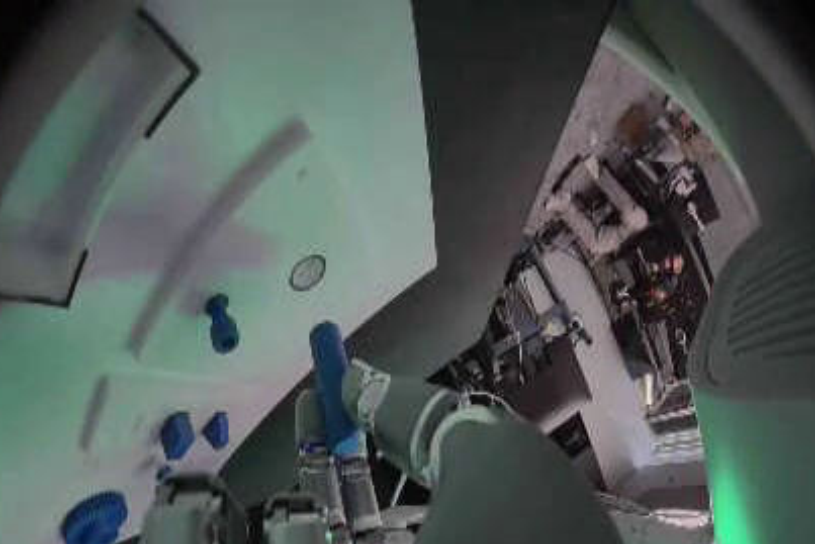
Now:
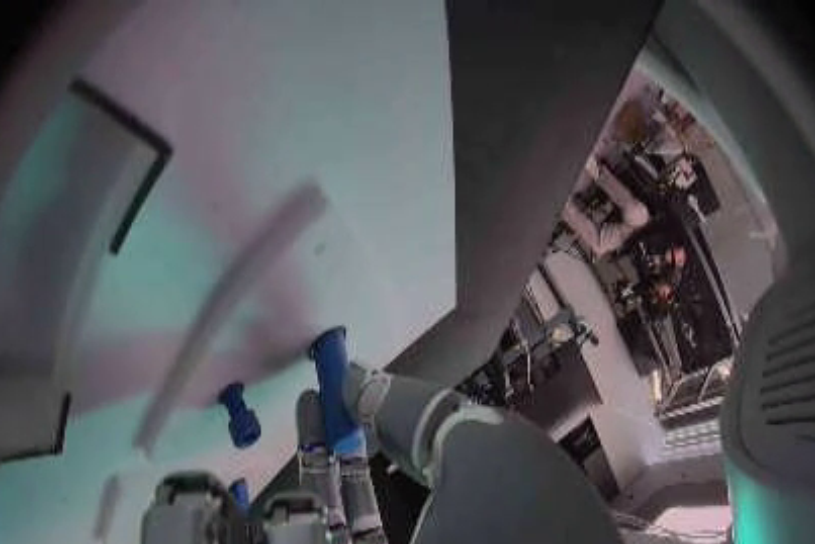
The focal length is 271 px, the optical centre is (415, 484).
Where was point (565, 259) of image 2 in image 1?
[562, 258]
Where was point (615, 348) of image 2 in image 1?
[608, 349]
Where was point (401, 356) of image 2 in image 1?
[383, 311]
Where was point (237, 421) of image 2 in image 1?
[221, 326]
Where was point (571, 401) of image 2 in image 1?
[561, 396]
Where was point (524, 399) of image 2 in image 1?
[514, 390]
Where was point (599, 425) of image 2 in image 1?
[588, 423]
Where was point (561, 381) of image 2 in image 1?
[551, 375]
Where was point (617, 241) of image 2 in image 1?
[615, 243]
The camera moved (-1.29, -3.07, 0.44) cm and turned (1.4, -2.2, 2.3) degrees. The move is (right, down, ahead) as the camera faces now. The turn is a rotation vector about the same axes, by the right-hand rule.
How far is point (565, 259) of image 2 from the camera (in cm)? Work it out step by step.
Match in image 1: (562, 258)
Lens distortion: too large to triangulate
Estimated depth ≈ 232.9 cm
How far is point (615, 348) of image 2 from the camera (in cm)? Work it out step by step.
Match in image 1: (608, 349)
Lens distortion: too large to triangulate
Estimated depth ≈ 237.5 cm
